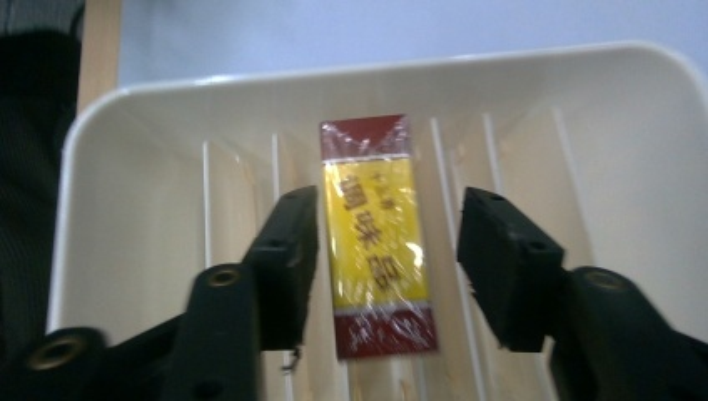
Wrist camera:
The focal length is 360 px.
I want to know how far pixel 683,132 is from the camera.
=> 13.9 cm
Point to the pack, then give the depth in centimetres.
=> 379,233, 8.8 cm
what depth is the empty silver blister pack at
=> I can't answer that: there isn't an empty silver blister pack in the photo.
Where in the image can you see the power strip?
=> I'd need a view that shows the power strip, and this one doesn't.
